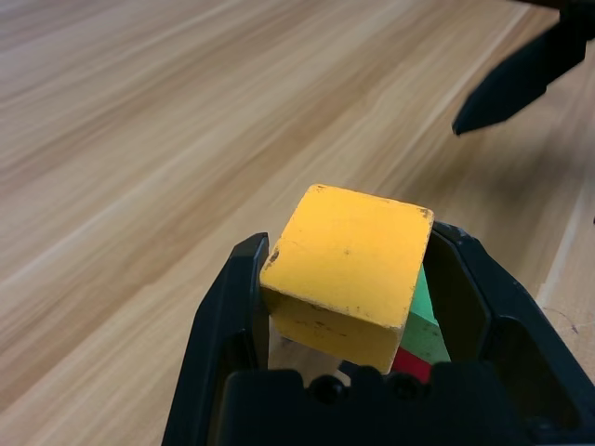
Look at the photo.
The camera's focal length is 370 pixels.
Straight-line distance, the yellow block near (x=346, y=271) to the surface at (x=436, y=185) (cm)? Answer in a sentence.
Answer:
The actual distance between the yellow block near (x=346, y=271) and the surface at (x=436, y=185) is close to 24.5 centimetres.
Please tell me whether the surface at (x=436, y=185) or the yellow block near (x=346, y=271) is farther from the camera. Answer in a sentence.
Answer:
Of the surface at (x=436, y=185) and the yellow block near (x=346, y=271), the one farther from the camera is the surface at (x=436, y=185).
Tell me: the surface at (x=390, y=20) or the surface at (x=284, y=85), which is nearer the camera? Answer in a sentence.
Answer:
Weighing the surface at (x=390, y=20) against the surface at (x=284, y=85) for camera distance, the nearer is the surface at (x=284, y=85).
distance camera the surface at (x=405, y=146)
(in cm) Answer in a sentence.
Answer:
In this image, the depth of the surface at (x=405, y=146) is roughly 34.2 centimetres.
